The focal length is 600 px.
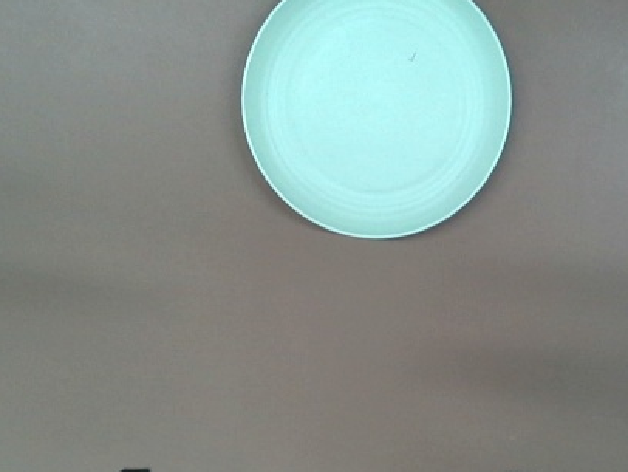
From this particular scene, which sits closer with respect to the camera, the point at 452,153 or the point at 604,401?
the point at 452,153

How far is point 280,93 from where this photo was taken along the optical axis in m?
0.529

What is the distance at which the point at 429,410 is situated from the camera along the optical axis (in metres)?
0.584

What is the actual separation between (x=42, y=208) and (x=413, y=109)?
13.86 inches

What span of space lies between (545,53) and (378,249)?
0.226 metres

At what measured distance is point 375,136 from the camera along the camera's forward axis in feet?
1.745

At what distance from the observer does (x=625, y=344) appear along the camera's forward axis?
1.801 ft

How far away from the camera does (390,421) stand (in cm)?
59.0

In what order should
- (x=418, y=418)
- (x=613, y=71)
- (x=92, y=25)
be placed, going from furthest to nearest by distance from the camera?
1. (x=418, y=418)
2. (x=92, y=25)
3. (x=613, y=71)

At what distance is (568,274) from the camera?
54.2cm

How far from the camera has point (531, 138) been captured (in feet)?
1.711

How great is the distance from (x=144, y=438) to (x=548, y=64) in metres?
0.530

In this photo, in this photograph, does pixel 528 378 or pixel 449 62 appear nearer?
pixel 449 62

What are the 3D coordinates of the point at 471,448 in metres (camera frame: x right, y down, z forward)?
(0.160, 0.216, 0.587)

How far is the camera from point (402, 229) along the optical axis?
1.761ft

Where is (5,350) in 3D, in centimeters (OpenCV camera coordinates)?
(-30.2, 11.4, 61.4)

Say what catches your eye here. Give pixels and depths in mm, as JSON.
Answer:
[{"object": "pale green plate", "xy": [376, 96], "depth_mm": 525}]

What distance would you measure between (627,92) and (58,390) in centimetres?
61.1
